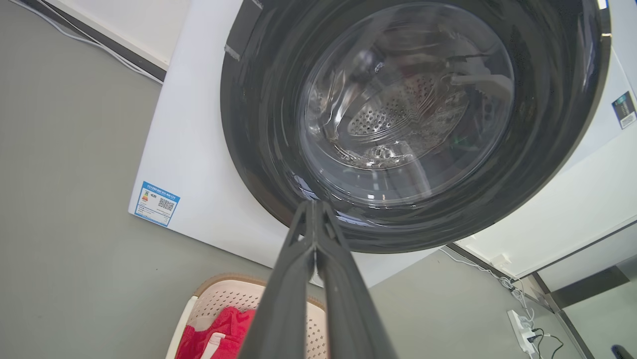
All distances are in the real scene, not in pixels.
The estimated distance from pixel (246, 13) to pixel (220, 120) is 14 cm.
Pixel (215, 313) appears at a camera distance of 42 cm.
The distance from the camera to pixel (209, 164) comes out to 38 cm.
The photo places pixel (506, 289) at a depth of 114 cm.
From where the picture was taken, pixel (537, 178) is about 34 cm away.
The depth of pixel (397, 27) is 28 cm.
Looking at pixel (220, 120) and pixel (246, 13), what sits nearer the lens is pixel (246, 13).
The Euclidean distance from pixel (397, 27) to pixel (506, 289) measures 141 cm.
